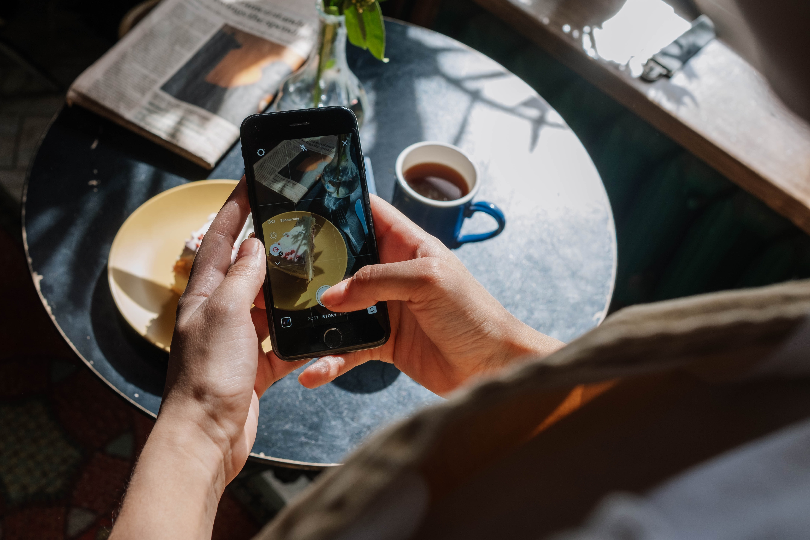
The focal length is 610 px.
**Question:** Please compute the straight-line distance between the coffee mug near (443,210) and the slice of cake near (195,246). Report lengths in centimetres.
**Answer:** 25.2 centimeters

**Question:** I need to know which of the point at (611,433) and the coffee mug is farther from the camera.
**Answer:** The coffee mug

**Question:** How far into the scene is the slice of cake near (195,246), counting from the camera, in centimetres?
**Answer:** 61.8 centimeters

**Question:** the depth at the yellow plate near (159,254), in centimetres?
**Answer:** 62.2 centimeters

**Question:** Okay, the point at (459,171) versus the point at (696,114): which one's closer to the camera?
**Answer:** The point at (459,171)

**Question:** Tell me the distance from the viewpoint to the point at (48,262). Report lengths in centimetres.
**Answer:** 61.5 centimeters

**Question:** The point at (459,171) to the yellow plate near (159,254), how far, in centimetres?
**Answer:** 31.9 centimeters

